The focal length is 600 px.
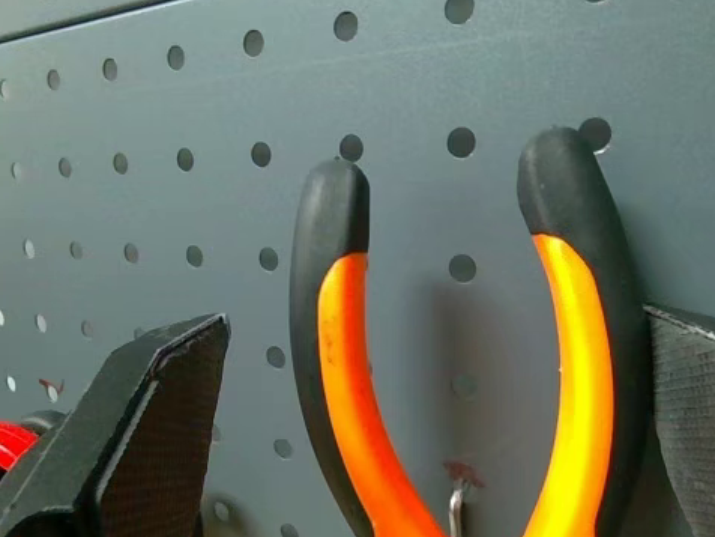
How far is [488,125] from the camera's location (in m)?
0.123

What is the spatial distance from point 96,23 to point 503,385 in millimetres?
148

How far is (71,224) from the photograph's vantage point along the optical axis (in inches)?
7.57

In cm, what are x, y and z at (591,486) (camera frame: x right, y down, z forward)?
(3.8, 3.5, 9.3)

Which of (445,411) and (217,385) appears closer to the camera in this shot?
(217,385)

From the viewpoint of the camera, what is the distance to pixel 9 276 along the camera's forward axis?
214 mm

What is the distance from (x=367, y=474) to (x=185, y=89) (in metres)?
0.113

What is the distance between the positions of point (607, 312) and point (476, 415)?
5.0 centimetres

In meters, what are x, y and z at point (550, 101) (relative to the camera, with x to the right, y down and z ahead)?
(0.038, -0.033, 0.116)

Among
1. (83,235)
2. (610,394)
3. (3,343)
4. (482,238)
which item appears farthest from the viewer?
(3,343)

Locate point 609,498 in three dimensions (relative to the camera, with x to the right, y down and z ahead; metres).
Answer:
(0.041, 0.037, 0.092)

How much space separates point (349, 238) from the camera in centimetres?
10.0

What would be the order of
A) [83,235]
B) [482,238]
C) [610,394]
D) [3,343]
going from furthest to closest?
1. [3,343]
2. [83,235]
3. [482,238]
4. [610,394]

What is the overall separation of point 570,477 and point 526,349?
3.4 cm

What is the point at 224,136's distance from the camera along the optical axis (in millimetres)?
156

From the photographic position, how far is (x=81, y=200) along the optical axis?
0.188 metres

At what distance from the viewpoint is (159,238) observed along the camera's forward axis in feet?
0.569

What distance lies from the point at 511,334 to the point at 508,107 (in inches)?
1.86

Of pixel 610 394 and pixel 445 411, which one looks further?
pixel 445 411

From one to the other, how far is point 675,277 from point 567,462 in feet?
0.136

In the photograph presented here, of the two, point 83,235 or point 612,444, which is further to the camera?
point 83,235

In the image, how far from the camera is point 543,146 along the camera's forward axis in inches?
3.99

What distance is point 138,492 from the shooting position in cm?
6.5
